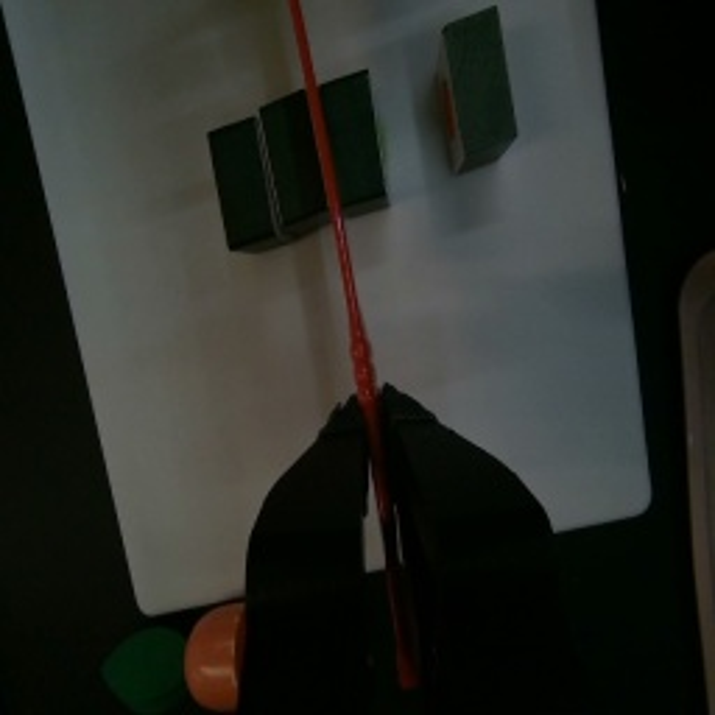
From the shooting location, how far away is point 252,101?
0.207 meters

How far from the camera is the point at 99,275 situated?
0.736ft

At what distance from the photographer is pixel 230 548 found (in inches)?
9.02

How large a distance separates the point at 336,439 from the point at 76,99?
0.211 meters

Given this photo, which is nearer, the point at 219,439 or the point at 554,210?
the point at 554,210

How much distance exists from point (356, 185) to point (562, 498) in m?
0.145

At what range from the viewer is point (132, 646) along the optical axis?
23.8 cm

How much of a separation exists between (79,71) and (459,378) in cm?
22.0

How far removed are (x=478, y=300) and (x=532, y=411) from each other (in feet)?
0.153

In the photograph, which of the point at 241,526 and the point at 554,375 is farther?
the point at 241,526

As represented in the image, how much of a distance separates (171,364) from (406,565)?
0.530 ft

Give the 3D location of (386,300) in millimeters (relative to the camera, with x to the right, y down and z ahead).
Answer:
(13, -20, 207)

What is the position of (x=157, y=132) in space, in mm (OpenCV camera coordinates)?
(-100, -83, 214)

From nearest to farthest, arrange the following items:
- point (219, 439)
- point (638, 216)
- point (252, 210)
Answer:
point (252, 210) → point (638, 216) → point (219, 439)

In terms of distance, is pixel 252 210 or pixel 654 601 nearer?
pixel 252 210

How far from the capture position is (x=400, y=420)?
11.0cm

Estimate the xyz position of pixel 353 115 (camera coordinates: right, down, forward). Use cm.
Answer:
(-0.3, -6.7, 16.2)

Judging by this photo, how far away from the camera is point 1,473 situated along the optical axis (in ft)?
0.803

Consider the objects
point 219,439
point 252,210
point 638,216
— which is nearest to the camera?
point 252,210

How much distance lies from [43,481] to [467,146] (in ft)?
0.844

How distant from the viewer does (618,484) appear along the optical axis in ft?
0.665

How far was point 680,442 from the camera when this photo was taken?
0.200 metres

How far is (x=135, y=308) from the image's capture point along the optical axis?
224mm
